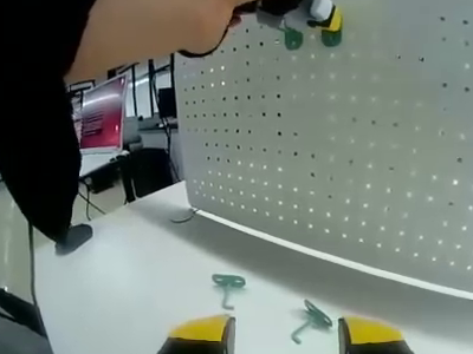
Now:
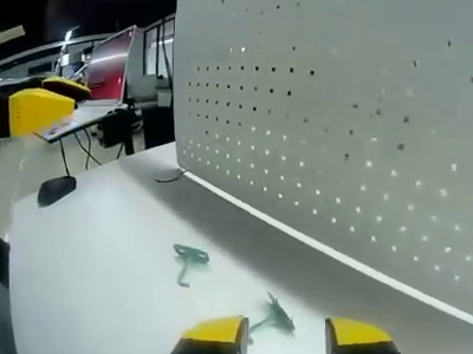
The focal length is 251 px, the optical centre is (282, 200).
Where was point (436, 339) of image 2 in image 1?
[445, 315]
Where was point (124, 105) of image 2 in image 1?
[124, 151]
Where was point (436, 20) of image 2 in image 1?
[410, 64]
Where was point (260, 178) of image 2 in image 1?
[275, 209]
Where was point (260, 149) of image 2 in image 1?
[273, 184]
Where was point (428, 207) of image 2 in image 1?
[420, 211]
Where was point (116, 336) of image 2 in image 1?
out of view
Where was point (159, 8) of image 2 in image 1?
hidden
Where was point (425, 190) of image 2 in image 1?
[415, 199]
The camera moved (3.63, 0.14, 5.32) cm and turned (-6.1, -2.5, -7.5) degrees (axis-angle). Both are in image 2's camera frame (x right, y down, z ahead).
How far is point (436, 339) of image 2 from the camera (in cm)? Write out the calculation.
Same point in image 1: (445, 315)
Lens distortion: too large to triangulate
Depth by eye ≈ 18.8 cm
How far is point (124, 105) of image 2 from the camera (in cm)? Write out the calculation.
Same point in image 1: (124, 151)
Lens distortion: too large to triangulate
Depth by eye ≈ 57.1 cm
